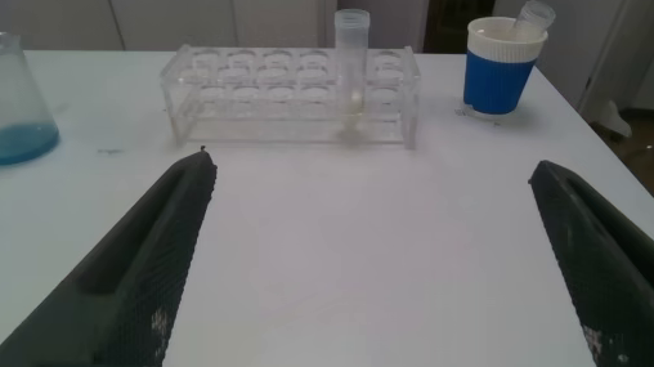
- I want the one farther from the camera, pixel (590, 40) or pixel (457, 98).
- pixel (590, 40)
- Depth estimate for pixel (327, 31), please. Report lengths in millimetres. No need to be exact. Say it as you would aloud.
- one thousand one hundred eight millimetres
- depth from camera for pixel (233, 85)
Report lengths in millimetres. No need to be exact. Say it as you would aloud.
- three hundred eighty-eight millimetres
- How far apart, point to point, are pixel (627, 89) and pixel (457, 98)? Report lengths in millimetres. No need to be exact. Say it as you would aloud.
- one thousand six hundred fifty-nine millimetres
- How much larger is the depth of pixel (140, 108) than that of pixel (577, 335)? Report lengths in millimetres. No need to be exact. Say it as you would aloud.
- two hundred thirty-three millimetres
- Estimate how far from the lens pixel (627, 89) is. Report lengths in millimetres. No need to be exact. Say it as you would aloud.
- one thousand seven hundred one millimetres
